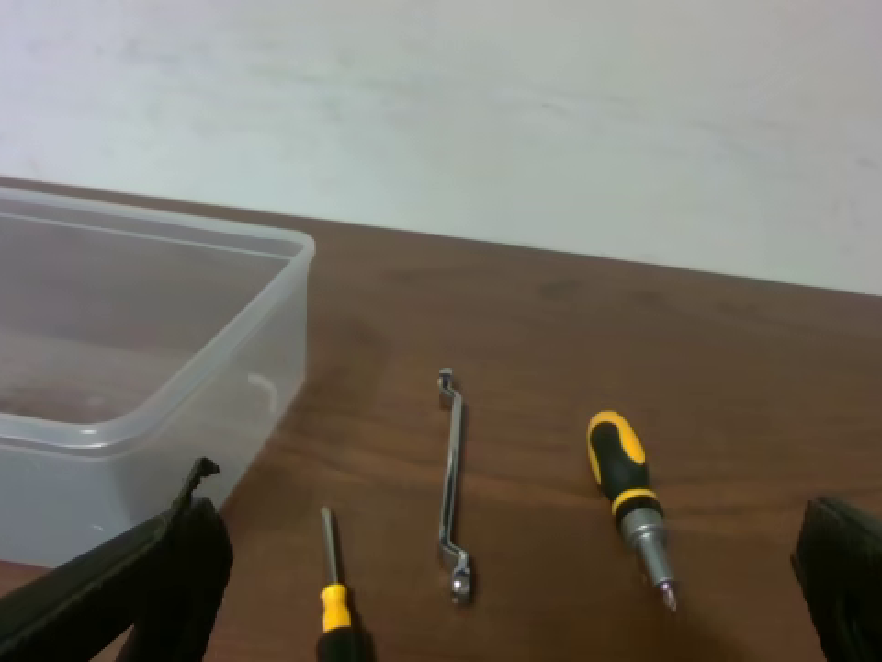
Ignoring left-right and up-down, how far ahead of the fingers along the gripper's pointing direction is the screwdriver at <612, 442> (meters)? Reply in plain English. Measured along the approach axis, the fingertips are short of the screwdriver at <612, 442> by 0.206 m.
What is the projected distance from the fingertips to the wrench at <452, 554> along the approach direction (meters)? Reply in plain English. To be level with the wrench at <452, 554>, the gripper must still advance 0.142 m.
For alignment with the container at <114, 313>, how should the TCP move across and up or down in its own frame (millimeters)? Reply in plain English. Aligning the claw with the container at <114, 313> in the gripper's frame takes 250 mm left and 75 mm down.
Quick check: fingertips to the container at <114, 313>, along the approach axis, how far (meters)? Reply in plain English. The gripper's remaining advance to be level with the container at <114, 313> is 0.270 m.
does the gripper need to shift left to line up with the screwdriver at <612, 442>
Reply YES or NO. NO.
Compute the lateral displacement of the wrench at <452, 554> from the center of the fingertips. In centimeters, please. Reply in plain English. The left/right displacement of the wrench at <452, 554> relative to the tool tip is 2.7 cm left.
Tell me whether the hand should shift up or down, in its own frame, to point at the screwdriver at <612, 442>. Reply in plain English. To aim directly at the screwdriver at <612, 442>, the end effector must shift, in its own frame, down.
